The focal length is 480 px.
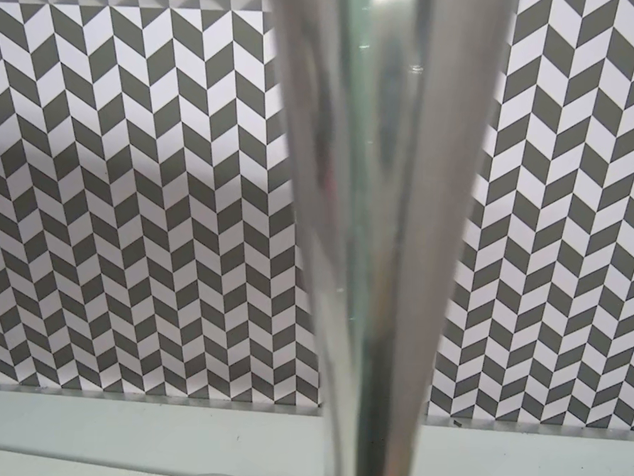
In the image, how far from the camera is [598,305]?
17.21 inches

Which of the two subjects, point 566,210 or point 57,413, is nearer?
point 566,210

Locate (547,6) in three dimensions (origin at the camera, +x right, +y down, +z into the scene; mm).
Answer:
(172, -157, 375)

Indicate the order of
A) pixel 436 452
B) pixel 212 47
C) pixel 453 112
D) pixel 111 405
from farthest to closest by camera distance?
pixel 111 405 > pixel 436 452 > pixel 212 47 > pixel 453 112

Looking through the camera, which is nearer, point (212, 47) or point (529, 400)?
point (212, 47)

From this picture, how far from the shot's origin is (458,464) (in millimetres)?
426

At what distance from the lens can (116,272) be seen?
1.529 ft

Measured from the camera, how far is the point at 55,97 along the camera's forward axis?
0.42 m

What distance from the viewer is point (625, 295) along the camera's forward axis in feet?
1.42

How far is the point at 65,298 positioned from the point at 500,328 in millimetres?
432

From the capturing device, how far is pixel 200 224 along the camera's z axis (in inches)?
17.53

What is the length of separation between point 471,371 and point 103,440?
36.5 centimetres

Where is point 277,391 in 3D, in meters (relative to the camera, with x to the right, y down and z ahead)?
(-0.040, 0.156, 0.490)

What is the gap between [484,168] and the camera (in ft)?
1.35

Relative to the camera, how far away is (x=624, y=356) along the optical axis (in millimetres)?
450

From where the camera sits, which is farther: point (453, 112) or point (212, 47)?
point (212, 47)

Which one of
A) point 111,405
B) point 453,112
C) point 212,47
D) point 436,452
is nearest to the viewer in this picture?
point 453,112

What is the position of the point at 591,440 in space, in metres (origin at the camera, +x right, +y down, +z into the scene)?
(0.281, 0.194, 0.458)

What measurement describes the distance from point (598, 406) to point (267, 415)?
1.121 ft

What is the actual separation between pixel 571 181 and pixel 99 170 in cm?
41.0

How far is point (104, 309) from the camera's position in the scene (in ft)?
1.57

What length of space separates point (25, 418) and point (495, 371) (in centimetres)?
47.3

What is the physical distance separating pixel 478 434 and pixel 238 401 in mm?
254
